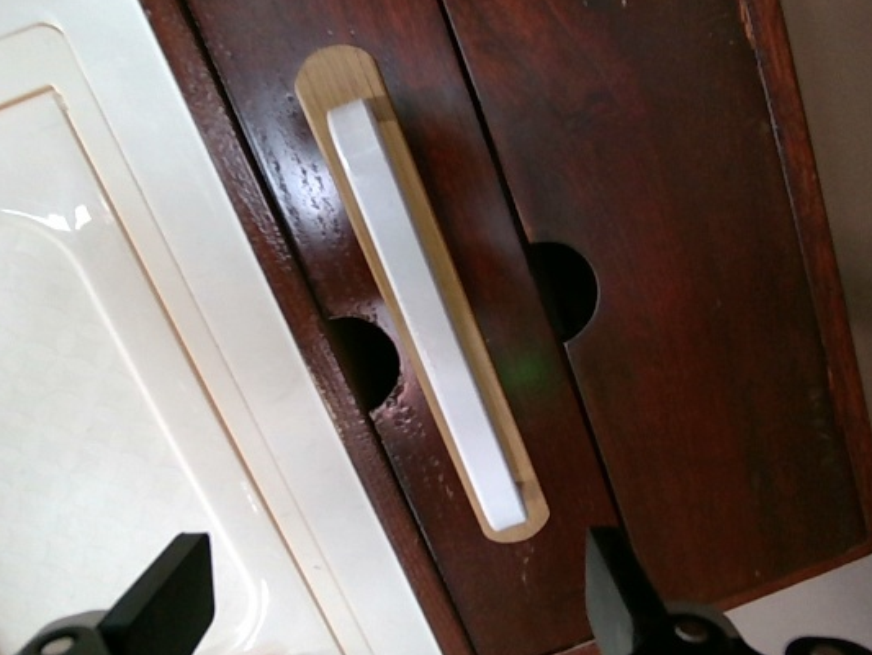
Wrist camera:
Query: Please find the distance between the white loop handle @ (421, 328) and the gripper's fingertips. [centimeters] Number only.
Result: 6.6
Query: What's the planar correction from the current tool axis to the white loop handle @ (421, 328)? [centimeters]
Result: 0.6 right, 3.6 up
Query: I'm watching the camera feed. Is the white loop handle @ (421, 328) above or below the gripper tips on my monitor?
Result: above
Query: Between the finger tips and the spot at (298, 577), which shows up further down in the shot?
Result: the spot at (298, 577)
